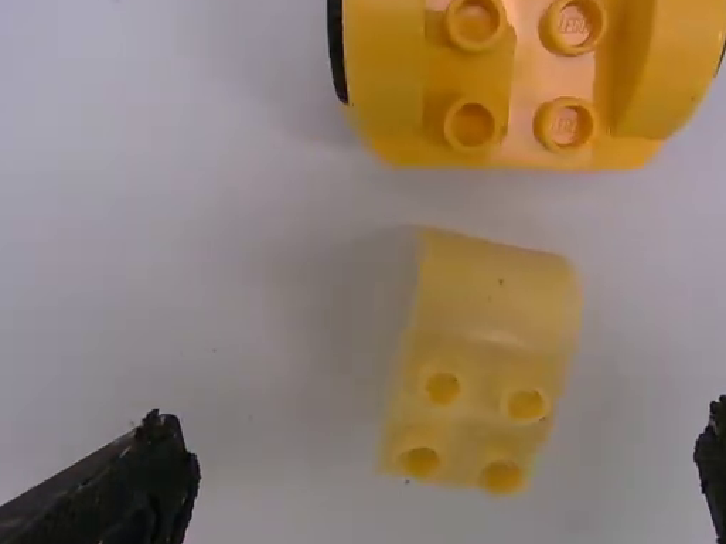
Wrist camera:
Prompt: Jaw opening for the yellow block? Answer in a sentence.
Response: Width-wise, the yellow block comes in at 31 mm.

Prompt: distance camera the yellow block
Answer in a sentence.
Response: In this image, the depth of the yellow block is roughly 99 mm.

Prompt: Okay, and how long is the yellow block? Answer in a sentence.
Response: In the real world, the longest dimension of the yellow block is about 49 mm.

